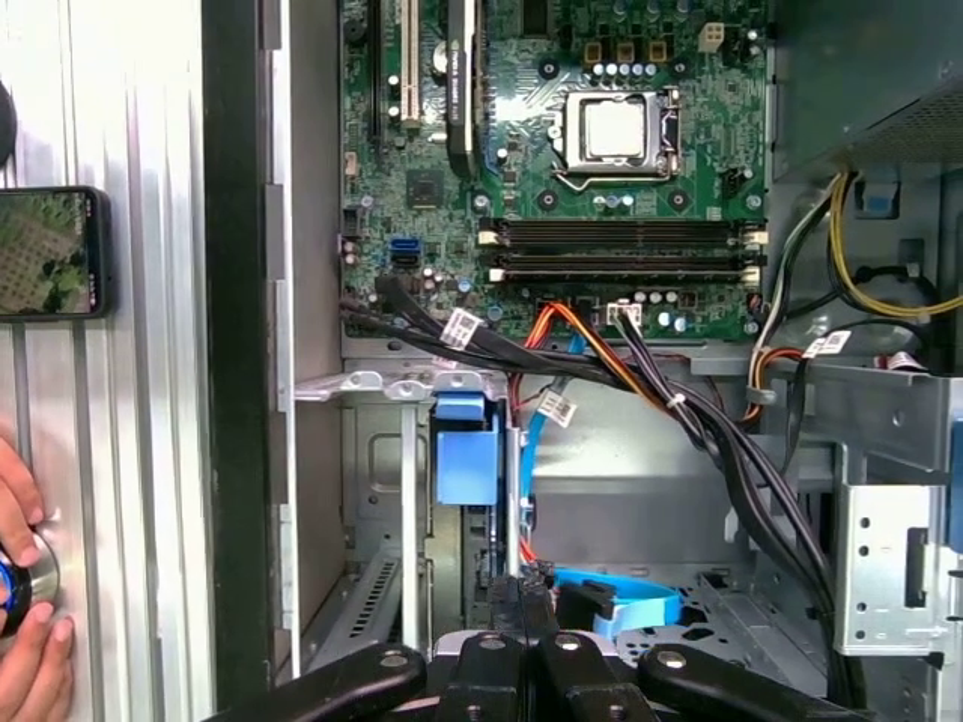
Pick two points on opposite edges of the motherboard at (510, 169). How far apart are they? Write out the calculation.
Actual size ≈ 24.2 cm
Endpoints: (345, 168), (765, 171)
Apparent size = √((765 − 345)² + (171 − 168)²) = 420 px
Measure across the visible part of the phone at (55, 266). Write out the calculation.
Actual size ≈ 7.9 cm
Endpoints: (55, 188), (55, 319)
Apparent size = 319 − 188 = 131 px
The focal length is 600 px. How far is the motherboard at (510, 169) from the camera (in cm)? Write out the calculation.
Distance = focal length × actual size / apparent size = 600 × 24.2 / 420 = 34.6 cm
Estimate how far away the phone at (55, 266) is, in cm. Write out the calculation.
Distance = focal length × actual size / apparent size = 600 × 7.9 / 131 = 36.2 cm
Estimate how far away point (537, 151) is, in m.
0.343
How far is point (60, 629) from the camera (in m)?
0.373
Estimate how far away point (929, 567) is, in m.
0.204
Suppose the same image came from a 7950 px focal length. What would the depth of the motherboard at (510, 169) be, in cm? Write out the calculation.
Distance = focal length × actual size / apparent size = 7950 × 24.2 / 420 = 458.1 cm
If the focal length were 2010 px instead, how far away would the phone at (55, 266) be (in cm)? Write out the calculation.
Distance = focal length × actual size / apparent size = 2010 × 7.9 / 131 = 121.2 cm
